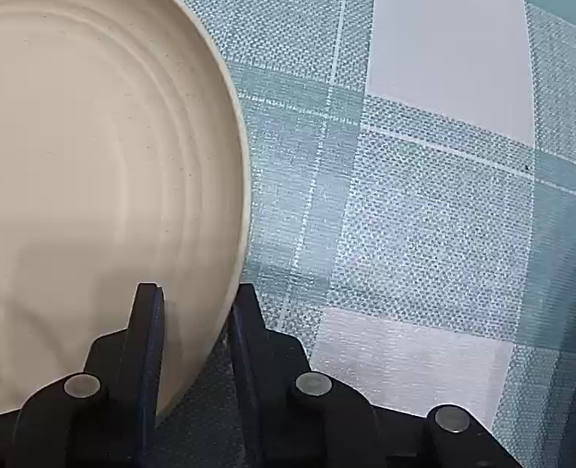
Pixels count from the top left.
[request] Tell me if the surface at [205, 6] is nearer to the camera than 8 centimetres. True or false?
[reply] false
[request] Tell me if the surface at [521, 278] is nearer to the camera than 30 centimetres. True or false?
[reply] true
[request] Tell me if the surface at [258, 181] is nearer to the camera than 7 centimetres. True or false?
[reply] false
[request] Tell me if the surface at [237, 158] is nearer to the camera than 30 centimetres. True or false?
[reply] true
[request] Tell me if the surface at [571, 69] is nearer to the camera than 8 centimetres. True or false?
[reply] false
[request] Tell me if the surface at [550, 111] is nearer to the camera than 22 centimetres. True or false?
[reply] true
